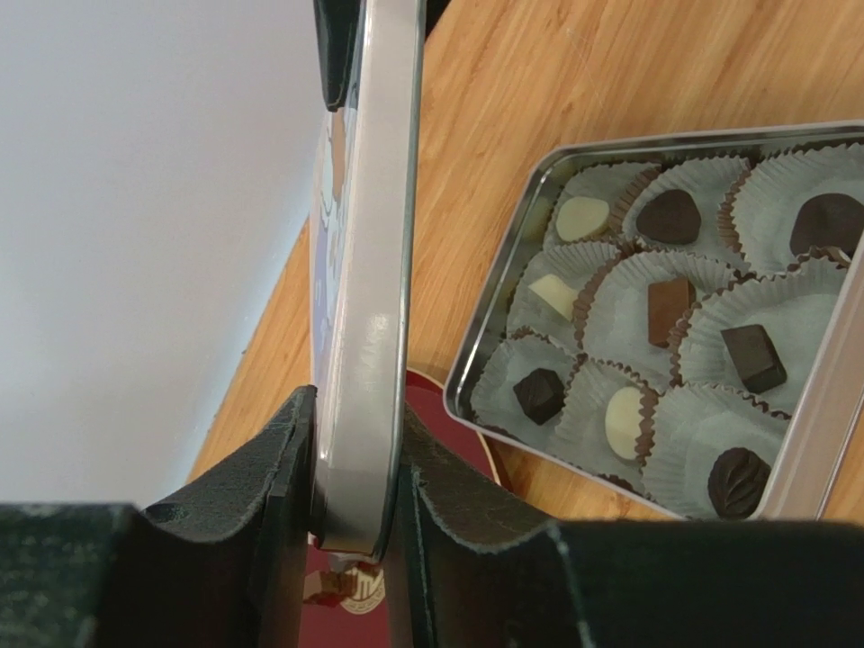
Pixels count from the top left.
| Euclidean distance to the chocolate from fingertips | 211 millimetres |
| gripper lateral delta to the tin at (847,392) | 200 millimetres right |
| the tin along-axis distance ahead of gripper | 50 millimetres |
